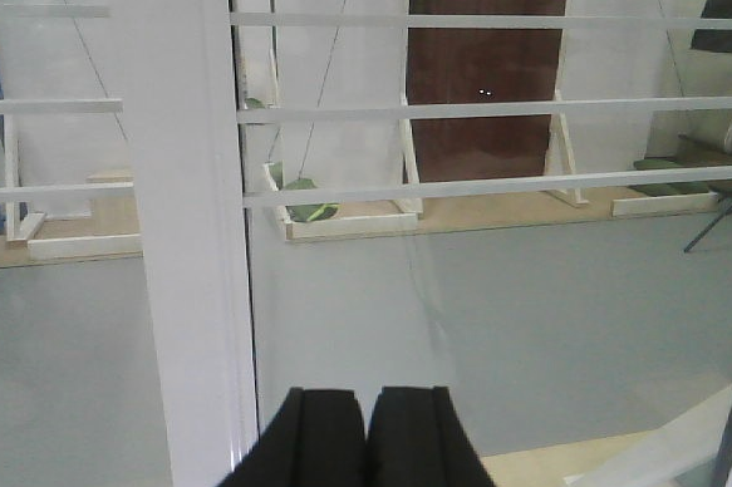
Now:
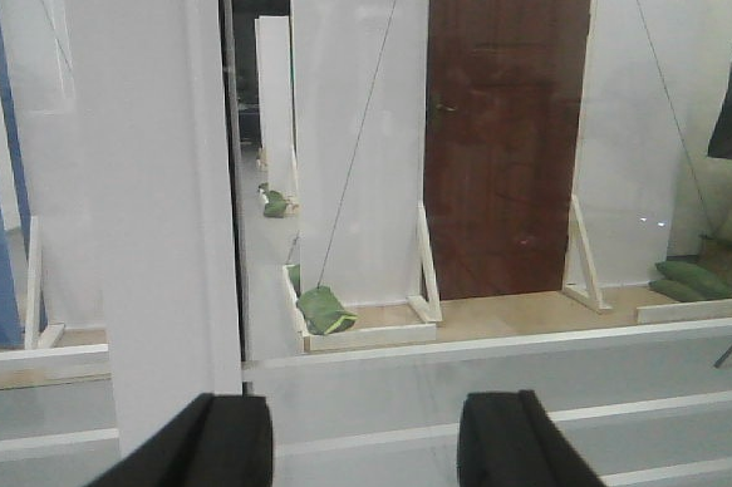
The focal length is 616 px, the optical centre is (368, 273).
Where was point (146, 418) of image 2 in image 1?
[140, 43]
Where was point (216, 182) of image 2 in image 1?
out of view
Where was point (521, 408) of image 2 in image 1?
on the gripper
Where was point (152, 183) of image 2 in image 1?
out of view
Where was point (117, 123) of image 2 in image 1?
out of view
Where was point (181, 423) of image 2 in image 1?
on the gripper
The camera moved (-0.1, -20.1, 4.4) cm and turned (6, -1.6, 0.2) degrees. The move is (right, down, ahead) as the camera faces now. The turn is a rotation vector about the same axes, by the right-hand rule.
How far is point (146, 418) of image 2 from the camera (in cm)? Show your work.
Match in image 1: (140, 43)
Lens distortion: small
Corrected for the turn = (140, 43) rotated by (-6, 1.6, -0.2) degrees = (166, 117)
Disparity in y = 117 − 418 = -301 px
Pixels from centre = 117 − 273 = -156 px
Depth = (focal length × move down − pixels from centre × move ahead) / disparity = (616 × (-20.1) − (-156) × 4.4) / (-301) = (-12381.6 − (-686.4)) / (-301) = -11695.2 / (-301) = 38.9 cm
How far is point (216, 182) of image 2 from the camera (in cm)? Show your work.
Match in image 1: out of view, so can't triangulate
Estimated depth ≈ 36.2 cm
